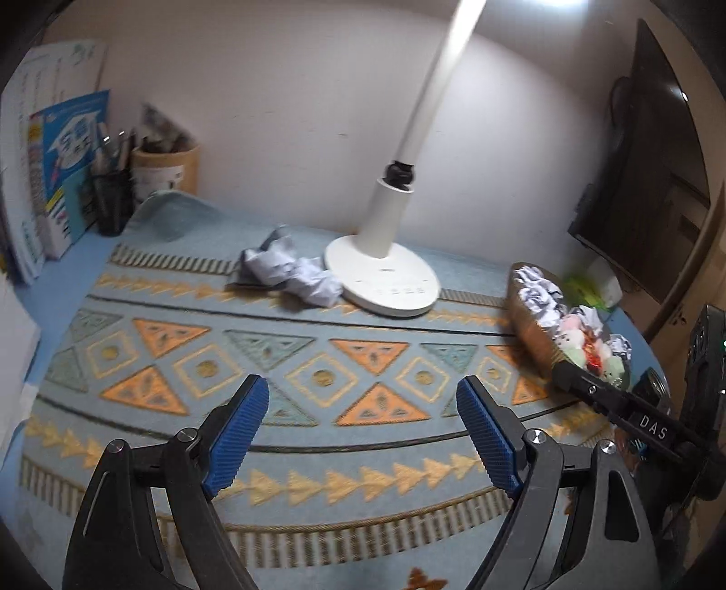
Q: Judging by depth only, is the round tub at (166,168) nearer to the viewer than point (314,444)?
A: No.
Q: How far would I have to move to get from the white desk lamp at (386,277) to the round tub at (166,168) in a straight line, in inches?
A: 12.1 inches.
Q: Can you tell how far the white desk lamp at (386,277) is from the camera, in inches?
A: 13.7 inches.
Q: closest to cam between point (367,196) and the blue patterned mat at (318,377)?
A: The blue patterned mat at (318,377).
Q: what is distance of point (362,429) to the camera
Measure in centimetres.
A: 20.7 centimetres.
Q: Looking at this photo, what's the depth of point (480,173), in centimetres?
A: 39.0 centimetres.
